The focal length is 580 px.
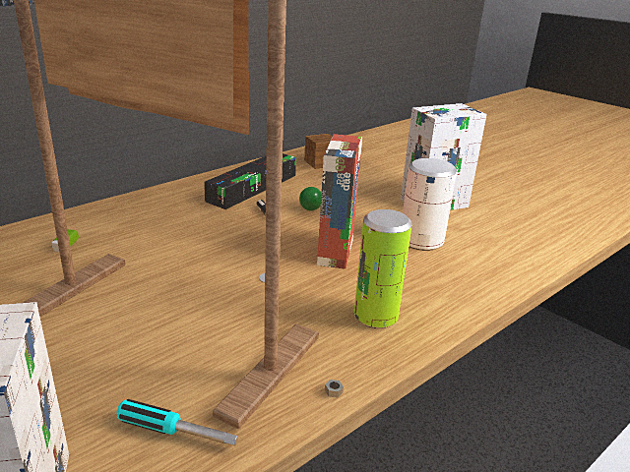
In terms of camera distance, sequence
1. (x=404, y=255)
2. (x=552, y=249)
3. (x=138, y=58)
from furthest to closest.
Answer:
(x=552, y=249)
(x=404, y=255)
(x=138, y=58)

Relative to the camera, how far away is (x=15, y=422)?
0.35 meters

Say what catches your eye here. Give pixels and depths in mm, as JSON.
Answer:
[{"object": "box", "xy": [339, 200], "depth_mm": 752}, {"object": "can", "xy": [382, 267], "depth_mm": 641}]

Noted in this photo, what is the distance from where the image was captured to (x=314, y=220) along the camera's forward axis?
0.93 metres

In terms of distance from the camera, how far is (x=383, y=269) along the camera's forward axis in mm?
642

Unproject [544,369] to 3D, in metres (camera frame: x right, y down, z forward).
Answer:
(0.660, 0.384, 1.708)

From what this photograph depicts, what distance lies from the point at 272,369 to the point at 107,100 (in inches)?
12.57

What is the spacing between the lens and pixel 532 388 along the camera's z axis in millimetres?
1631

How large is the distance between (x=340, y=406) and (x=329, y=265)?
26.4 cm

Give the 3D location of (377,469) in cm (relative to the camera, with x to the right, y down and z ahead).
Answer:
(14.5, 54.3, 135.3)

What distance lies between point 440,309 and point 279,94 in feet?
1.26

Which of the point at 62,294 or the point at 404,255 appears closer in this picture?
the point at 404,255

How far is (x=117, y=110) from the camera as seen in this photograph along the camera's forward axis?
114.3cm

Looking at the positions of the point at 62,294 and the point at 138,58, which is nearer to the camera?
the point at 138,58

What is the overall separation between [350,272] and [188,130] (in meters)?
0.65

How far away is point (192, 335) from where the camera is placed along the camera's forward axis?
25.65 inches

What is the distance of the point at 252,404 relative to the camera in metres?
0.55

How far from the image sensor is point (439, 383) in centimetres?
162.4
